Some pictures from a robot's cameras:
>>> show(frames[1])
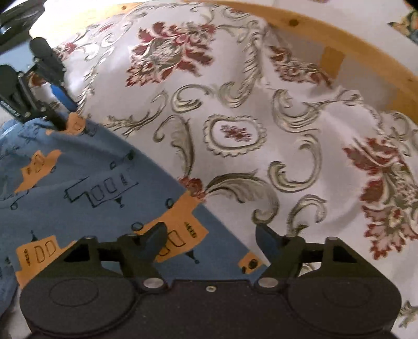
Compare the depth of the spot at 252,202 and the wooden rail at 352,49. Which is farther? the wooden rail at 352,49
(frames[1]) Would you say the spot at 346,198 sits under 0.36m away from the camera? yes
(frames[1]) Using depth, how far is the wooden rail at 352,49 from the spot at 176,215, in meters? 0.454m
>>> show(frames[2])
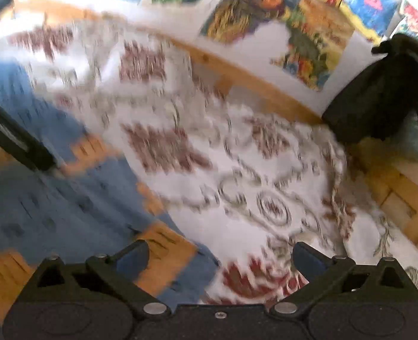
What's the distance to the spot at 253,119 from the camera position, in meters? 0.572m
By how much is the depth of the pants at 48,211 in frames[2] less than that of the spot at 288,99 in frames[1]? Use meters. 0.070m
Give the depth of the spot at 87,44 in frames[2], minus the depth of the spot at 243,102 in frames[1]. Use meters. 0.193m
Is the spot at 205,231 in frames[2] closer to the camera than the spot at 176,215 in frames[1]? no
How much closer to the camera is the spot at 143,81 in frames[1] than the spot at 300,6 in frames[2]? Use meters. 0.418m
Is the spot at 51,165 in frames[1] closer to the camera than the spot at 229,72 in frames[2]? yes
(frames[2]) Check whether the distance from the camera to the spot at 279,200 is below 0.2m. no
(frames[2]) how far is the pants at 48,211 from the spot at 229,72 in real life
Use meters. 0.753m
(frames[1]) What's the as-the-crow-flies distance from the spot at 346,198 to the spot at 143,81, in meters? 0.300m
